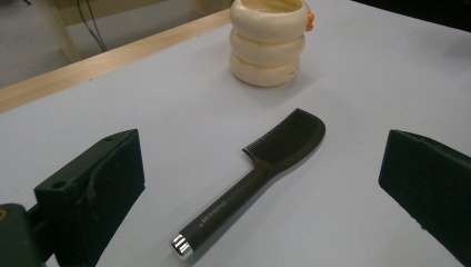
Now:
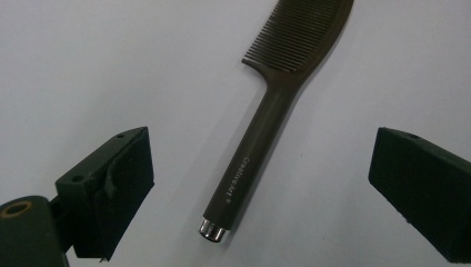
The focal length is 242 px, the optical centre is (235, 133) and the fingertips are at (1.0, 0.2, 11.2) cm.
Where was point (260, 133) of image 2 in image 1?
[238, 191]
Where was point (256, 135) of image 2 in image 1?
[235, 191]
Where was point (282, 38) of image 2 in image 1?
[271, 144]
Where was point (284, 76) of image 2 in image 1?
[266, 163]
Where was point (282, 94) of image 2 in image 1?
[262, 173]
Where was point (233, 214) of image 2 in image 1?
[203, 238]
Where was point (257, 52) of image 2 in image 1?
[252, 147]
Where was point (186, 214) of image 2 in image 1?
[163, 235]
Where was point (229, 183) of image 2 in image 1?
[206, 214]
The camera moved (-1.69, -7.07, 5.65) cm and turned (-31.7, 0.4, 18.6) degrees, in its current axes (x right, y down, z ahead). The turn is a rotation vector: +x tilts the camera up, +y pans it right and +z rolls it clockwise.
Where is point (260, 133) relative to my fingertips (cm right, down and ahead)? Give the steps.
In image 1: (238, 191)
Lens distortion: small
With the camera's turn undone = (238, 191) rotated by (31.7, -0.4, -18.6) degrees = (233, 52)
Parallax in y = 52 − 133 = -81 px
Pixels from centre = 52 − 133 = -81 px
Depth = (focal length × move down − pixels from centre × move ahead) / parallax = (242 × (-7.07) − (-81) × 5.65) / (-81) = (-1710.94 − (-457.65)) / (-81) = -1253.29 / (-81) = 15.5 cm
Right of the camera = (x − centre x) × depth / focal length = (260 − 235) × 15.5 / 242 = 1.6 cm
Down from the camera = (y − centre y) × depth / focal length = (133 − 133) × 15.5 / 242 = 0.0 cm
From the fingertips = (right, down, depth) − fingertips = (1.6, 0.0, 15.5) − (1.0, 0.2, 11.2) = (0.6, -0.2, 4.3) cm
Would closing now pinch that exact spot? no
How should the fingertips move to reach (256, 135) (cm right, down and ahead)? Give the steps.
In image 1: (235, 191)
Lens distortion: small
With the camera's turn undone = (235, 191) rotated by (31.7, -0.4, -18.6) degrees = (230, 53)
Parallax in y = 53 − 135 = -82 px
Pixels from centre = 53 − 133 = -80 px
Depth = (focal length × move down − pixels from centre × move ahead) / parallax = (242 × (-7.07) − (-80) × 5.65) / (-82) = (-1710.94 − (-452)) / (-82) = -1258.94 / (-82) = 15.4 cm
Right of the camera = (x − centre x) × depth / focal length = (256 − 235) × 15.4 / 242 = 1.3 cm
Down from the camera = (y − centre y) × depth / focal length = (135 − 133) × 15.4 / 242 = 0.1 cm
From the fingertips = (right, down, depth) − fingertips = (1.3, 0.1, 15.4) − (1.0, 0.2, 11.2) = (0.3, -0.1, 4.2) cm
Would closing now pinch that exact spot? no
